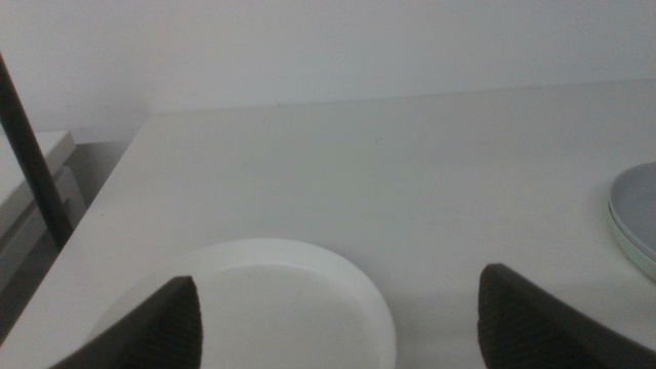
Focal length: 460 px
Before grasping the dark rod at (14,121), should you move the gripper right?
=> Nope.
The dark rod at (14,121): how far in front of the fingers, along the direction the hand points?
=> ~10.3 in.
